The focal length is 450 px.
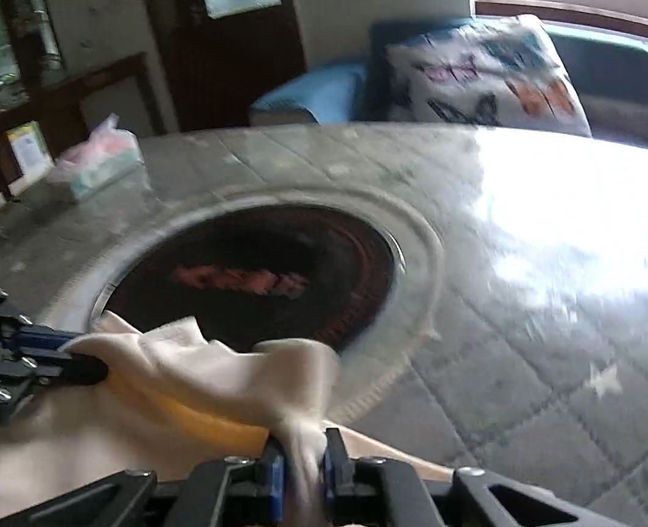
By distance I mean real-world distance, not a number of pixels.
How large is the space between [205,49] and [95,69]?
24.67 inches

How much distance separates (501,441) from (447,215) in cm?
21.2

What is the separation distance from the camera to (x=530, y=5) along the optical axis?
1664 mm

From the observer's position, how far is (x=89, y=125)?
2617 mm

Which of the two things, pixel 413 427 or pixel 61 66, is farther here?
pixel 61 66

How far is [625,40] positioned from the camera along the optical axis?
132.3 cm

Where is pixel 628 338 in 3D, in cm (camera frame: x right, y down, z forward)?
(17.9, 3.6, 21.8)

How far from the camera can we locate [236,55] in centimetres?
228.0

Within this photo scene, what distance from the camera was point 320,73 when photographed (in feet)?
5.27

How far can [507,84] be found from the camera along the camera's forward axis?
1319 millimetres

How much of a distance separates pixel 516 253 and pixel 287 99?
1167 mm

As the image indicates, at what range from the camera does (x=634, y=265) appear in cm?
27.3

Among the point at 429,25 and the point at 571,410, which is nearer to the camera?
the point at 571,410

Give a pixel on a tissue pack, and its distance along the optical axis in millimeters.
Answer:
(96, 158), 541 millimeters

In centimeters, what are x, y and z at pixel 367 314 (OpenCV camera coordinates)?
(2.7, 3.0, 27.3)

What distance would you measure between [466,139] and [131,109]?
2.50 metres

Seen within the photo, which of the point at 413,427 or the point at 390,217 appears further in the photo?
the point at 390,217

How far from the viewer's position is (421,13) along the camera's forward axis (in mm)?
1691

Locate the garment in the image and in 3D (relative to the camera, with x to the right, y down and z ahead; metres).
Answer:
[205,377], at (-0.047, 0.044, 0.169)
